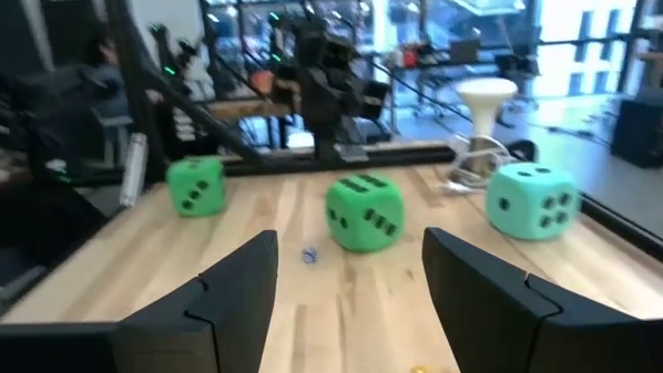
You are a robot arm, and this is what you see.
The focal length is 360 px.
Query: Give me the depth of the point at (356, 294). (Unit: meters) Round it.
Result: About 0.39 m.
Query: Depth to the point at (601, 99), please. (Unit: meters) Round it.
Result: About 4.11 m.
Query: Length of the straight line joining the point at (654, 358) and the point at (23, 38)? (Unit: meters) Round it.
Result: About 3.23 m.
